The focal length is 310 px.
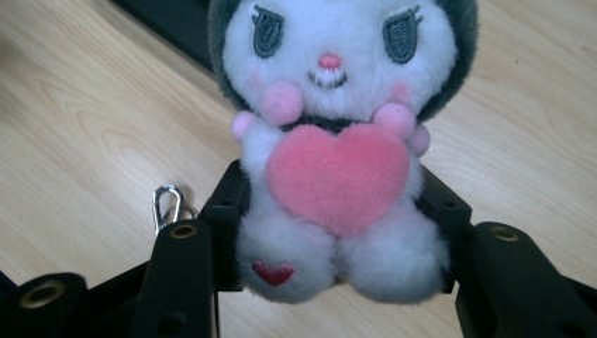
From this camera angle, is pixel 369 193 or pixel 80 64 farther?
pixel 80 64

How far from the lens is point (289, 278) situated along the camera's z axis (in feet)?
0.218

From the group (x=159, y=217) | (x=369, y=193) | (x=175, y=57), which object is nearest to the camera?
(x=369, y=193)

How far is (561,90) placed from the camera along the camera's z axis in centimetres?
24.3

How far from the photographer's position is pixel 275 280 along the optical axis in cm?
6.8

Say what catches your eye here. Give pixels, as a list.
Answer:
- plush (331,155)

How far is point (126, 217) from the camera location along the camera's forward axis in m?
0.248

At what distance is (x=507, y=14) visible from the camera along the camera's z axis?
25.3 cm

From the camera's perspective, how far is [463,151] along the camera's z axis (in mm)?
241

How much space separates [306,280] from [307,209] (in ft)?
0.051

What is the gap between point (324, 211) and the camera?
0.067m

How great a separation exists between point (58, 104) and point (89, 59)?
4.7cm

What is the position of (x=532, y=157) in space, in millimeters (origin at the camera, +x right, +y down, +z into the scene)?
(184, -9, 238)

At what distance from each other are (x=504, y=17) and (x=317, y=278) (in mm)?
293

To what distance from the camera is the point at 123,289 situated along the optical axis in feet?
0.205

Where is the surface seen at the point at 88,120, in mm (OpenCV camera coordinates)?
(-180, -41, 260)

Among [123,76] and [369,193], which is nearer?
[369,193]

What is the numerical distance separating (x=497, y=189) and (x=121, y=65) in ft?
1.073
